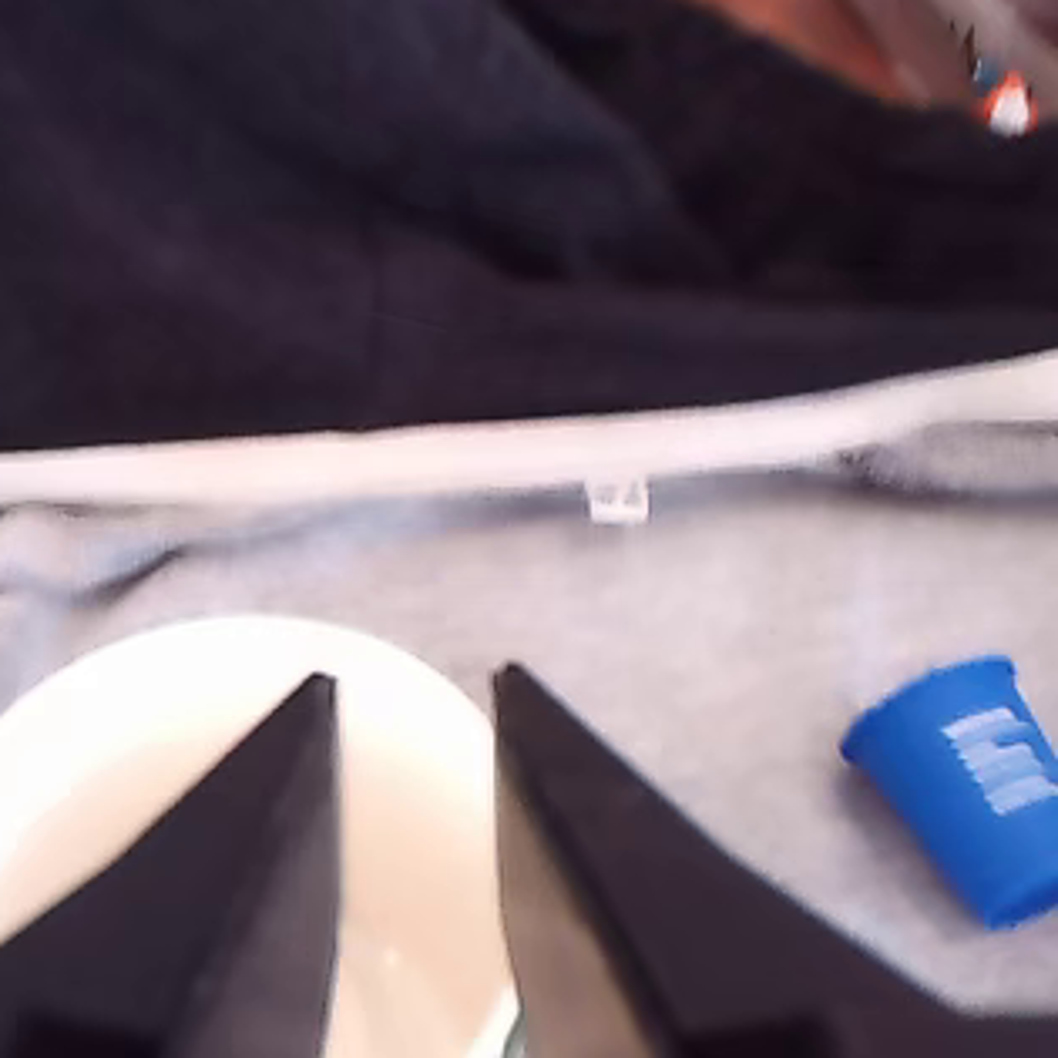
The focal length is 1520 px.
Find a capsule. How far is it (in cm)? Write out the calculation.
Position in the image: (979, 787)
Edge pixels: (910, 832), (1056, 755)
Span in the image = √((1056 - 910)² + (832 - 755)²) = 165 px
Actual span ≈ 2.7 cm
Distance = focal length × actual span / span in the image = 1520 × 2.7 / 165 = 24.9 cm
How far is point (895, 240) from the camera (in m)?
0.35
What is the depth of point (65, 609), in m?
0.31
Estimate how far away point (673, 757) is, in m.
0.28
